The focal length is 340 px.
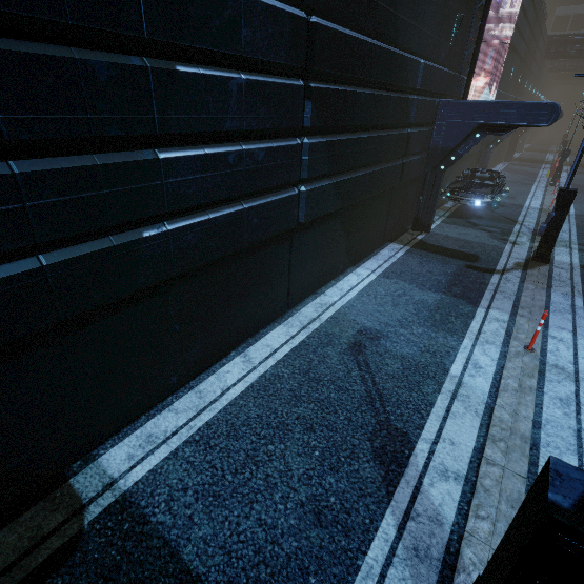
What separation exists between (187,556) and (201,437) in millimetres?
1528

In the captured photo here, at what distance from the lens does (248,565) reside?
12.8 feet

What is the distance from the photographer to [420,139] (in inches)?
460

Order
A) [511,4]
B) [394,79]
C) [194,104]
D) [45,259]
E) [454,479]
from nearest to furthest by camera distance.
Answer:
[45,259] < [194,104] < [454,479] < [394,79] < [511,4]

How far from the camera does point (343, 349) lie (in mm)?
7226

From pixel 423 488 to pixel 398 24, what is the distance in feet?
32.8

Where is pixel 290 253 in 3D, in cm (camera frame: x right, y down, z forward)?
(-4, -90, 760)

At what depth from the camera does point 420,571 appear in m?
3.96

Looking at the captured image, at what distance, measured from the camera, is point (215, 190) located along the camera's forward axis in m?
4.87

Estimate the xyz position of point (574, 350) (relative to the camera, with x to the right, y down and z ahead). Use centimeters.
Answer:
(612, 126, 761)

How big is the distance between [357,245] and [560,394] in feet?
19.9

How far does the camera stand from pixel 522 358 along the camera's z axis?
7.27m

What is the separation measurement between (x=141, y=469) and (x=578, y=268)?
1390 cm

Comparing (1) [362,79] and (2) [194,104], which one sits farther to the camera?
(1) [362,79]

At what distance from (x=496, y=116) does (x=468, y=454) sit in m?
11.1

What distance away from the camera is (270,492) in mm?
4583

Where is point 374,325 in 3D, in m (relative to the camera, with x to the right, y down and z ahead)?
(1.92, 0.77, 8.06)

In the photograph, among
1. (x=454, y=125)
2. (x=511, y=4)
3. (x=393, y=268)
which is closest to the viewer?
(x=393, y=268)

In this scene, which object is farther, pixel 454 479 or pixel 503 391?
pixel 503 391

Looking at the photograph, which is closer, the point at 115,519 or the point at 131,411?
the point at 115,519

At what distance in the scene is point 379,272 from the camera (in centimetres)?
1064

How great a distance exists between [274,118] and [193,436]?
5200mm

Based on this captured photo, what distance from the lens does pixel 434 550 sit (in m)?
4.16
